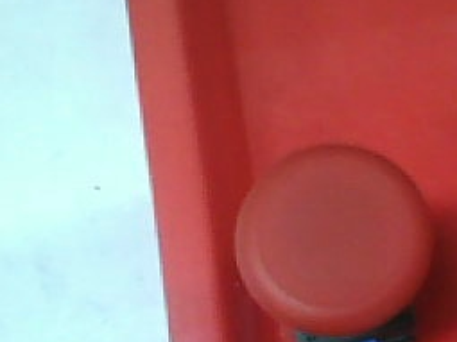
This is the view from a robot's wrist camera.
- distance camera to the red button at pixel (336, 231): 7 in
